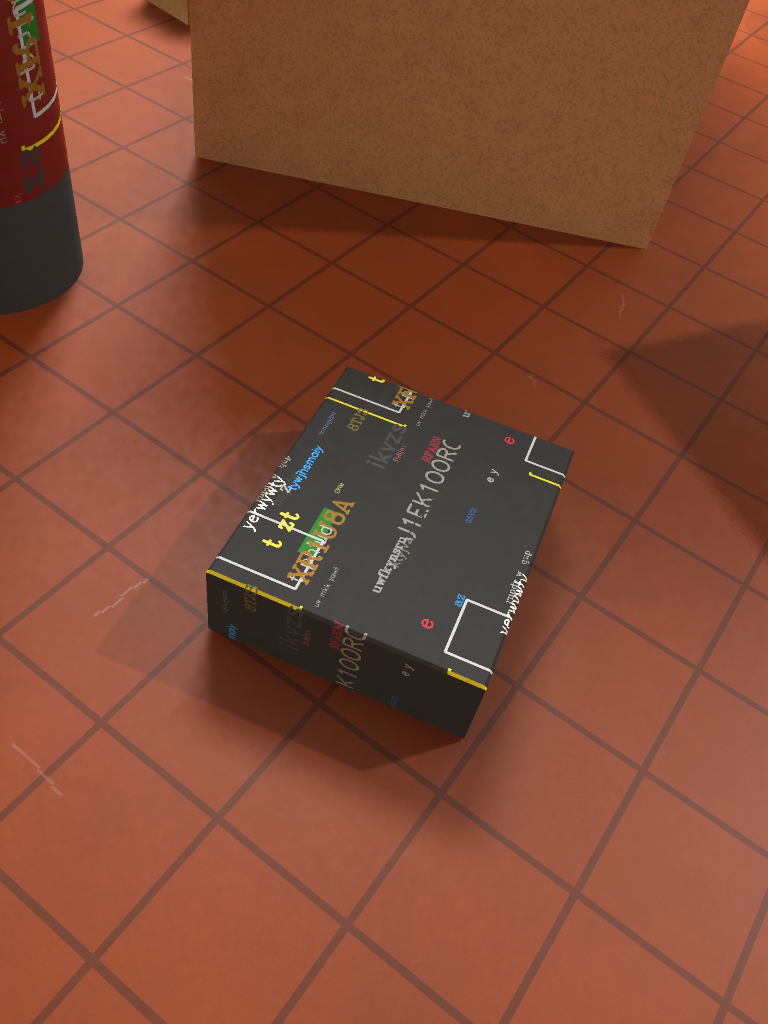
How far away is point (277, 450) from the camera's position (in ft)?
0.926

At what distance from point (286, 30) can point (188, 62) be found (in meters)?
0.122

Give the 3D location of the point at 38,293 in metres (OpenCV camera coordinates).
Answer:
(-0.120, -0.076, 0.307)

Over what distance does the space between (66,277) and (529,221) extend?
0.634ft

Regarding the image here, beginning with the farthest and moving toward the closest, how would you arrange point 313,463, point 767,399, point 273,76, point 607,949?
point 273,76
point 767,399
point 313,463
point 607,949

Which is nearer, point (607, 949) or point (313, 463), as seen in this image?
point (607, 949)

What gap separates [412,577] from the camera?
0.224 metres

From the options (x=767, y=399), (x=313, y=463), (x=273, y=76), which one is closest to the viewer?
(x=313, y=463)

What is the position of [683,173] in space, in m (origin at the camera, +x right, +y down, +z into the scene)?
(0.146, -0.165, 0.432)

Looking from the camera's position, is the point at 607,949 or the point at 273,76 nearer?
the point at 607,949

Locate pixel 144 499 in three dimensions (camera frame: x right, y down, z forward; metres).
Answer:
(-0.071, -0.004, 0.263)

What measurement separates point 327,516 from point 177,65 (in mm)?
311

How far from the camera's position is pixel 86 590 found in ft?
0.790

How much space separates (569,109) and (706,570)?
0.191 m

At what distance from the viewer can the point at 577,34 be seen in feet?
1.063

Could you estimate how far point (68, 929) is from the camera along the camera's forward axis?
18.8cm

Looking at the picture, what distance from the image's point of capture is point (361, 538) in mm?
229

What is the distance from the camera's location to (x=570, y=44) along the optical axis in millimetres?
327

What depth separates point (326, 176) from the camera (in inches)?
15.05

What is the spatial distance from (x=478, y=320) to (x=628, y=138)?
0.317 feet

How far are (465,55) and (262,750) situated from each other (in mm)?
267

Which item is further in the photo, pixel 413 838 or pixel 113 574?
pixel 113 574

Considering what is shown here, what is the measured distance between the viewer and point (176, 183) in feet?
1.214
